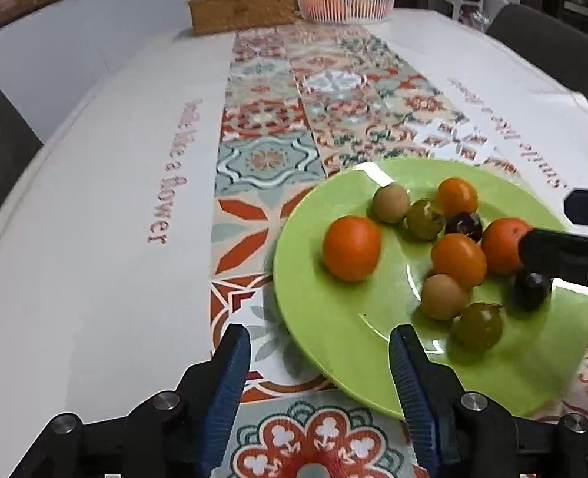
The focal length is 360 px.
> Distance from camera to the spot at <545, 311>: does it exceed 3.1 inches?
Yes.
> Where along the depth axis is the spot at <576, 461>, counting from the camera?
4.8 centimetres.
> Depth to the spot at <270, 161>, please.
33.9 centimetres.
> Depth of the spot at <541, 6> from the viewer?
120.0 centimetres.
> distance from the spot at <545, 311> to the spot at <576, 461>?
17.1 centimetres.
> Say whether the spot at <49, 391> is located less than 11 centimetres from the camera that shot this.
No.
